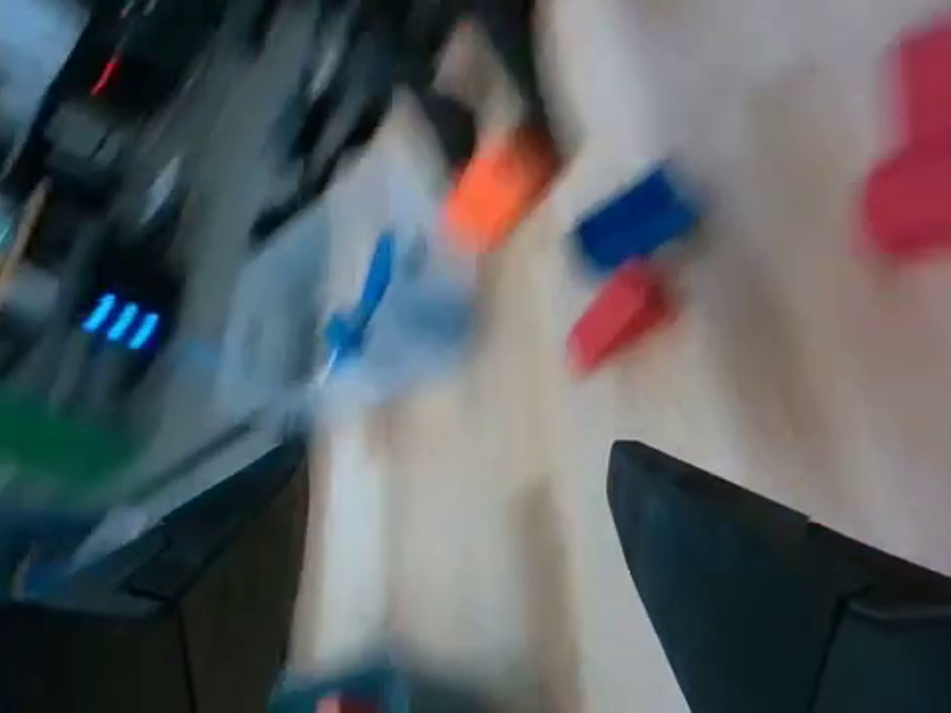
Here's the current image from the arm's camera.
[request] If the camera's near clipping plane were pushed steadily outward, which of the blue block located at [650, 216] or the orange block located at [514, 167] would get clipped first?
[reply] the orange block
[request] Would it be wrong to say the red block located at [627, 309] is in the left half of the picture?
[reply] yes
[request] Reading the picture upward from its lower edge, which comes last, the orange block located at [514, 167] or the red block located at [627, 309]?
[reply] the orange block
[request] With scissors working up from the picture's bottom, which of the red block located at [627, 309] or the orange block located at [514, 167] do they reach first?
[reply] the red block
